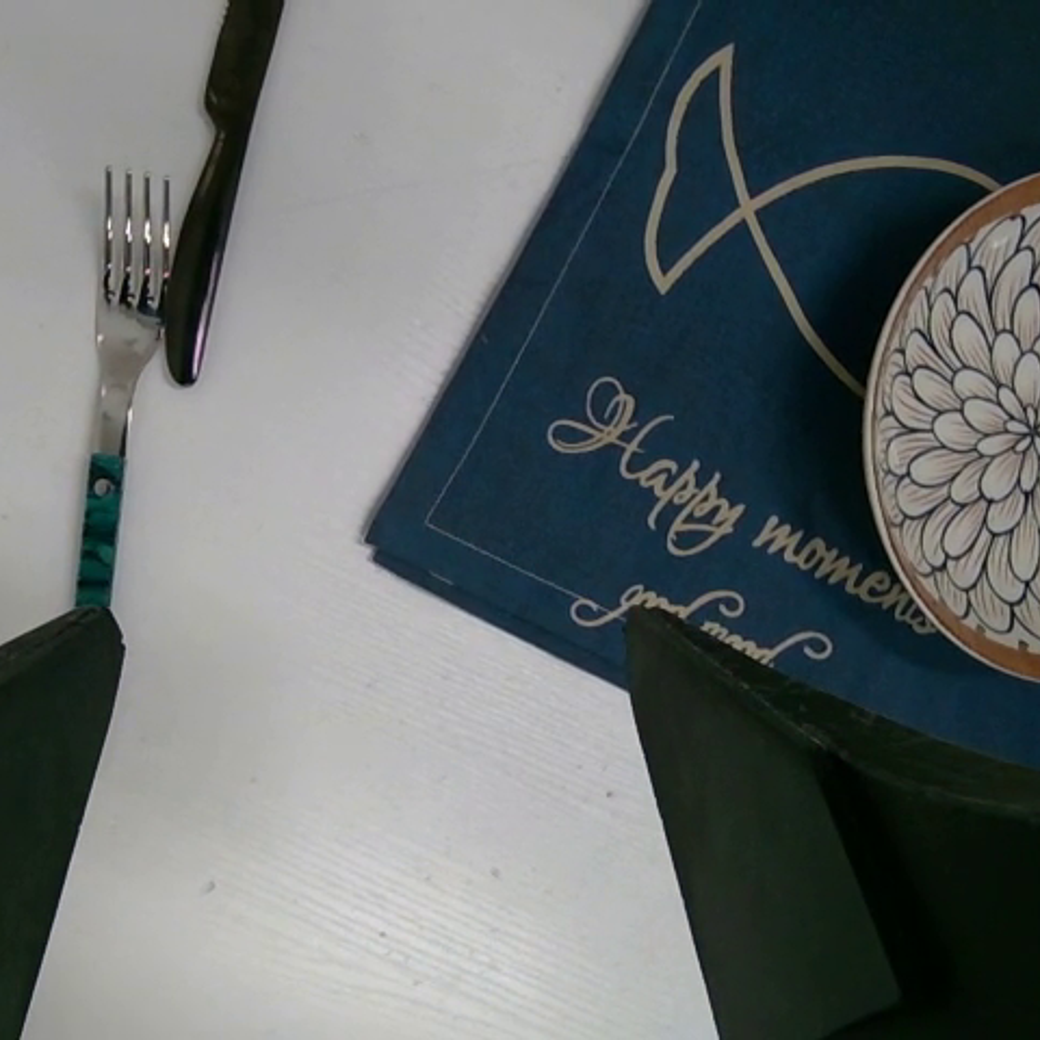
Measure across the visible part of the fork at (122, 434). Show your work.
Actual size ~ 13.9 cm
Opposite edges: (111, 597), (137, 218)
Size in the image = sqrt((137 - 111)**2 + (597 - 218)**2) = 380 px
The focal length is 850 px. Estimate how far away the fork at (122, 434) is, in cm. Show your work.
Depth = focal length * actual size / size in the image = 850 * 13.9 / 380 = 31.1 cm
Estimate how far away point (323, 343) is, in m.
0.322
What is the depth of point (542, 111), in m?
0.330
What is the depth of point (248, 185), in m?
0.315
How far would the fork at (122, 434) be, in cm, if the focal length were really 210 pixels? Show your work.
Depth = focal length * actual size / size in the image = 210 * 13.9 / 380 = 7.7 cm
